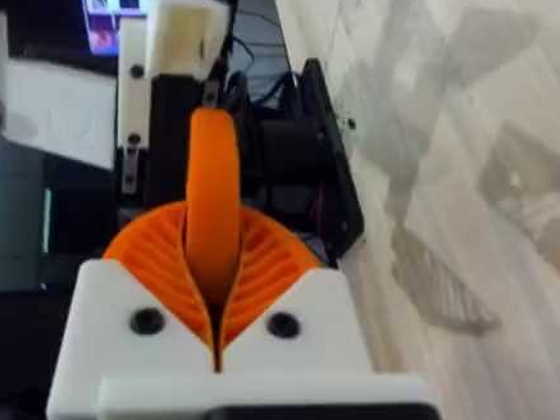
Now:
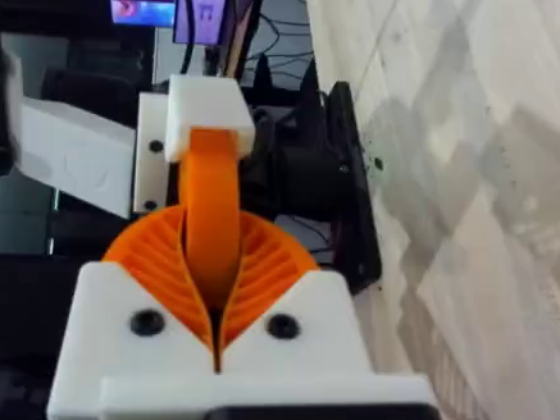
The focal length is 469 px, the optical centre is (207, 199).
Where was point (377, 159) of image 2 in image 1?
[350, 120]
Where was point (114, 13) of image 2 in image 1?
[92, 44]
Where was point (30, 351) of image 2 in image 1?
[26, 390]
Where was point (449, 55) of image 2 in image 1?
[402, 3]
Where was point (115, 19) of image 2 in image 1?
[93, 50]
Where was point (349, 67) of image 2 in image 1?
[317, 45]
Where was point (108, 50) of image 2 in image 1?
hidden
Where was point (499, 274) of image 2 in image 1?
[468, 185]
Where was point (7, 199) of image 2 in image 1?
out of view
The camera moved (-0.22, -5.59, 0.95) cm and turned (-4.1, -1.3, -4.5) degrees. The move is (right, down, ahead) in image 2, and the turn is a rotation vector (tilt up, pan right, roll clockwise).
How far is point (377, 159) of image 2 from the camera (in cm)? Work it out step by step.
Same point in image 1: (350, 120)
Lens distortion: small
With the camera's turn undone = (350, 120) rotated by (4.1, 1.3, 4.5) degrees = (371, 97)
Disparity in y = 97 - 159 = -62 px
Pixels from centre = 97 - 199 = -102 px
Depth = (focal length × move down - pixels from centre × move ahead) / disparity = (469 × (-5.59) - (-102) × 0.95) / (-62) = (-2621.71 - (-96.9)) / (-62) = -2524.81 / (-62) = 40.7 cm
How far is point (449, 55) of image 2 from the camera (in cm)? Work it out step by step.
Same point in image 1: (402, 3)
Lens distortion: small
With the camera's turn undone = (402, 3) rotated by (4.1, 1.3, 4.5) degrees = (438, -23)
Disparity in y = -23 - 55 = -78 px
Pixels from centre = -23 - 199 = -222 px
Depth = (focal length × move down - pixels from centre × move ahead) / disparity = (469 × (-5.59) - (-222) × 0.95) / (-78) = (-2621.71 - (-210.9)) / (-78) = -2410.81 / (-78) = 30.9 cm
